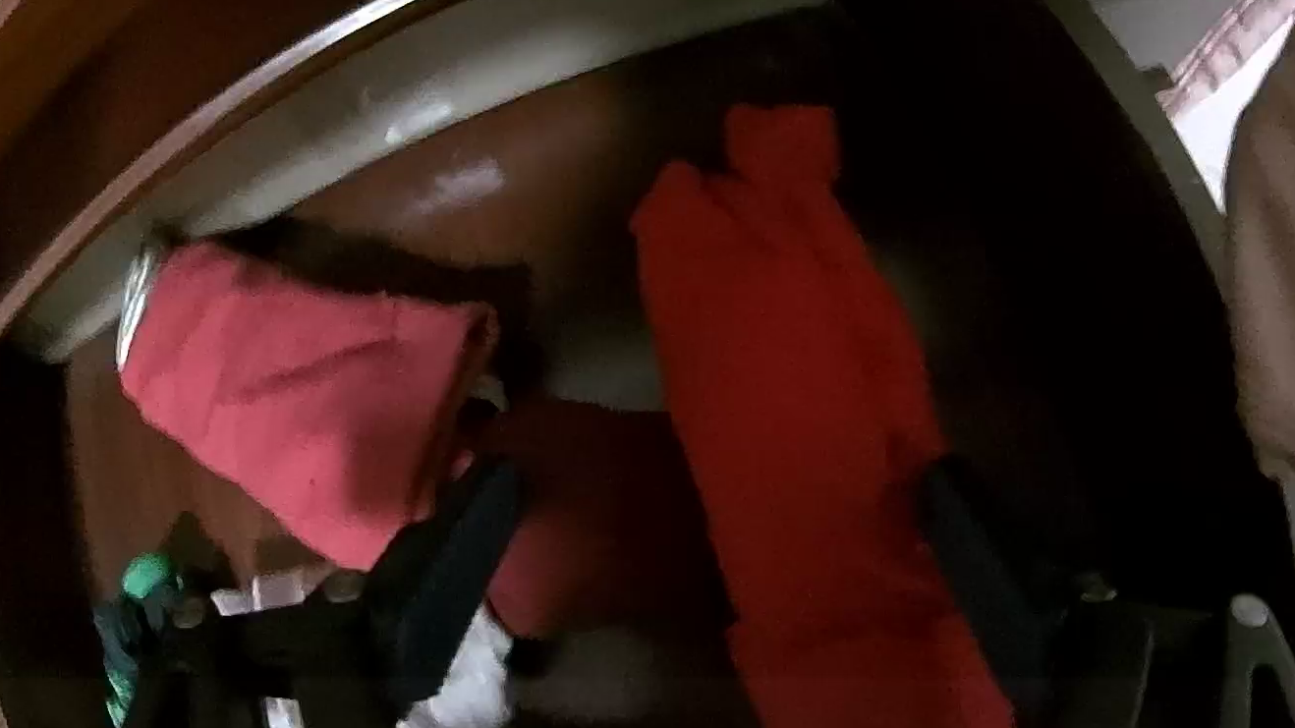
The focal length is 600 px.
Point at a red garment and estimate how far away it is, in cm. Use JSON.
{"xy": [796, 384], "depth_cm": 12.1}
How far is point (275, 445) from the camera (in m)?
0.11
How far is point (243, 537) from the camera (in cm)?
14.3
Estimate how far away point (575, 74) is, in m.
0.18
